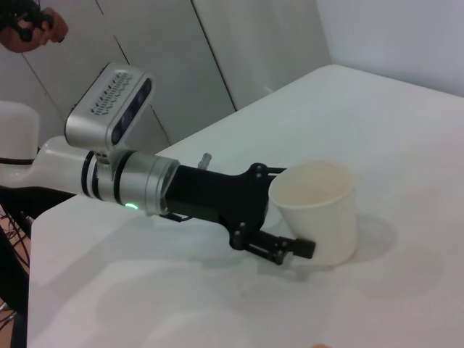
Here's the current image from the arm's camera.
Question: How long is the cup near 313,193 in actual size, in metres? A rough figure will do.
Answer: That's around 0.09 m.

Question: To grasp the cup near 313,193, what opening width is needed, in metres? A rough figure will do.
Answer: Approximately 0.06 m.

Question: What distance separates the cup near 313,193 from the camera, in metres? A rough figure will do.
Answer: Looks like 0.40 m.

